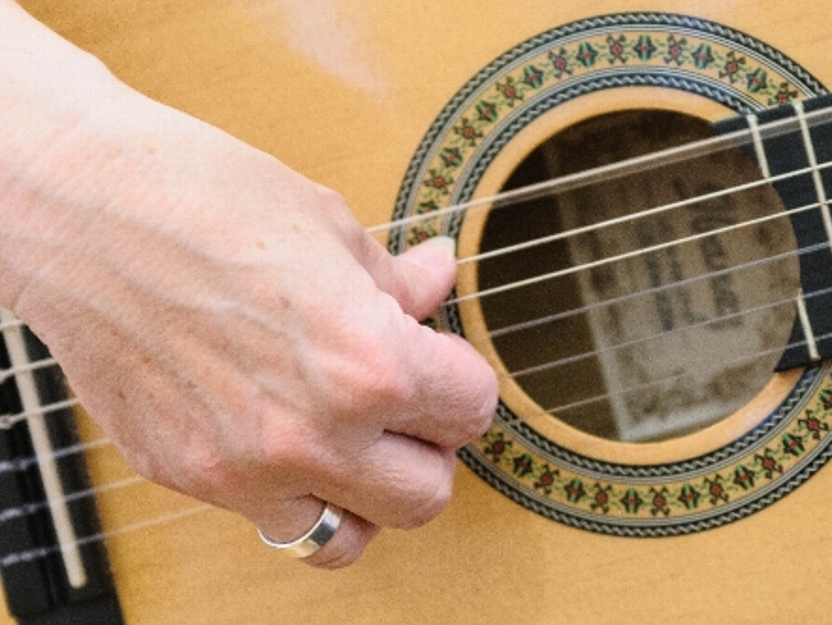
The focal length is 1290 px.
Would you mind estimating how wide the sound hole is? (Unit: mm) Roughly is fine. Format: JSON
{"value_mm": 92}
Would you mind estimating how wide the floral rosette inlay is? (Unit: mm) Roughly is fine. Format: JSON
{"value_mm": 130}
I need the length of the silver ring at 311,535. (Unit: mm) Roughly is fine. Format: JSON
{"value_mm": 15}
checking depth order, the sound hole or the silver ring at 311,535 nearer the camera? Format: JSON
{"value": "silver ring"}
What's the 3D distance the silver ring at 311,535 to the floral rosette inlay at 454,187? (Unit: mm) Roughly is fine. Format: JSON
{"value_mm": 96}
